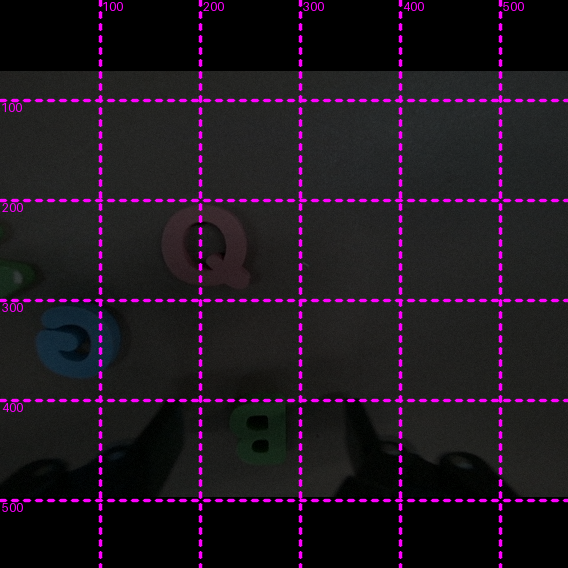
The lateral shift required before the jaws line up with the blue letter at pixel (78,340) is 75 mm to the left.
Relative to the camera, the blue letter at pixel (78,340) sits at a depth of 140 mm.
